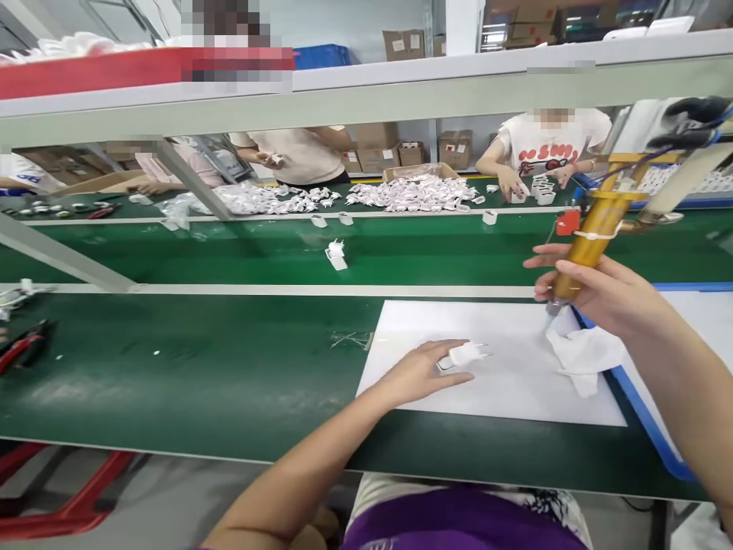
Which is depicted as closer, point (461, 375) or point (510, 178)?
point (461, 375)

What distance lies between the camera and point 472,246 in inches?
27.60

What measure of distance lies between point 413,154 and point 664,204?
3048 mm

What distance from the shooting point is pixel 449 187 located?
87.7 cm

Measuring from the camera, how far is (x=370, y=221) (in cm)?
85.8

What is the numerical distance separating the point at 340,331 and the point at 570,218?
1.461 feet

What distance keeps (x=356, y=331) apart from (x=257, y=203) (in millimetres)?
846

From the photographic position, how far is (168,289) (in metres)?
0.73

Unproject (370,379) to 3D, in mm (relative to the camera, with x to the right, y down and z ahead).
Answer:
(9, 219, 404)

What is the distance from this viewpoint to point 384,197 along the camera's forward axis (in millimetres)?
920

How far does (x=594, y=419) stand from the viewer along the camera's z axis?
0.27 meters

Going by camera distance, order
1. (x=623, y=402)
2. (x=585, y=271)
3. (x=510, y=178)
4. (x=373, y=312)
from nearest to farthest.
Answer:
(x=585, y=271), (x=623, y=402), (x=373, y=312), (x=510, y=178)

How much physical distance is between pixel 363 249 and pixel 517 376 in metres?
0.61

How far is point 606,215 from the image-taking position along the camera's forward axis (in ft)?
0.53

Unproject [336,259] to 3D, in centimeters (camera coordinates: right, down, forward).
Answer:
(-6.9, -5.3, 64.2)

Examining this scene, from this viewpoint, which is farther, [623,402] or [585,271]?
[623,402]

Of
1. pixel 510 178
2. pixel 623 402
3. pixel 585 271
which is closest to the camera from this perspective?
pixel 585 271

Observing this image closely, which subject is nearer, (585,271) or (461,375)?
(585,271)

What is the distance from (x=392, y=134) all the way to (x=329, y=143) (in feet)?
7.20

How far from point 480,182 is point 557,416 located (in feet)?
3.21

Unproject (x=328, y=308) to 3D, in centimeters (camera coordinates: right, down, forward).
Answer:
(-7.6, 9.4, 55.8)

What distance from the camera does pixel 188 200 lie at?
1067 millimetres

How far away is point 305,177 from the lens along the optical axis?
1154 mm
